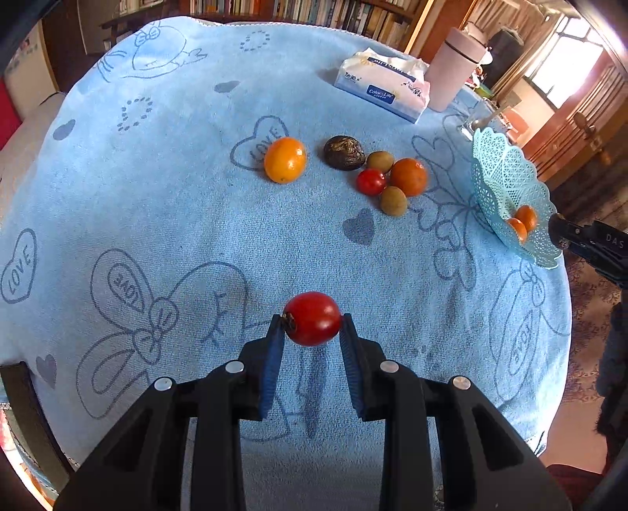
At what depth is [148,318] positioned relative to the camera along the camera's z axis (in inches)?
5.88

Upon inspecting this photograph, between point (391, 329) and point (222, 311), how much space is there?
133 mm

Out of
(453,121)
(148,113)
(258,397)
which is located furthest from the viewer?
(453,121)

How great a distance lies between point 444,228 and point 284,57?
343 mm

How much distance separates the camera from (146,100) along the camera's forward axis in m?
0.206

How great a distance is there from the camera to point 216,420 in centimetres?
5.1

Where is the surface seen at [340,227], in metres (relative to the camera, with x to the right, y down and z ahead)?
(0.024, -0.027, 0.206)

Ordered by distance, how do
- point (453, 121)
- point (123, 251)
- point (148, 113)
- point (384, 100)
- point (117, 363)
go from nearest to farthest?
point (117, 363), point (123, 251), point (148, 113), point (384, 100), point (453, 121)

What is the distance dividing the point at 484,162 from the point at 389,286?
0.269 metres

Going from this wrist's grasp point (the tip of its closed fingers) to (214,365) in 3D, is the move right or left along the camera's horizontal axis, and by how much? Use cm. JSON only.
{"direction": "left", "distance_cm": 6.8}

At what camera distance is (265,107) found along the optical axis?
9.29 inches

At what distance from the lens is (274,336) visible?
3.85 inches

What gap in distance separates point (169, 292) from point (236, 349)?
68 millimetres

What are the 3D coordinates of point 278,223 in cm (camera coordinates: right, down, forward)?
(-2.8, -2.9, 19.6)

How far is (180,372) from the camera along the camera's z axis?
5.56 inches

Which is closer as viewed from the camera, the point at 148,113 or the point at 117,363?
the point at 117,363

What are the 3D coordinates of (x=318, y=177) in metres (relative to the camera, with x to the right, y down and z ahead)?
(0.006, -0.077, 0.219)

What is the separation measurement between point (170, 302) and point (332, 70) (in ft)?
1.239

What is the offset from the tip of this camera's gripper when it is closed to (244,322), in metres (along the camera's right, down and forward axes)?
(-0.048, 0.011, 0.036)

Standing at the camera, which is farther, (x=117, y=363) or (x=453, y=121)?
(x=453, y=121)

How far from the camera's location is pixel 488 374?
0.183 meters

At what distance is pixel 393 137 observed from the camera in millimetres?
257

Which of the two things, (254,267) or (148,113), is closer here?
(254,267)

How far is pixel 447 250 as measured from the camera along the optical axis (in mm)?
220

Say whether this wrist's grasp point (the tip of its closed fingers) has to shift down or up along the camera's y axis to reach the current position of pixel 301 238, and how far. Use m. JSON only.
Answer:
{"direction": "up", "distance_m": 0.052}

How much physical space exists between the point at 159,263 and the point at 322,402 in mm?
164

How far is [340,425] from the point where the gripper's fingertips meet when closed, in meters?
0.093
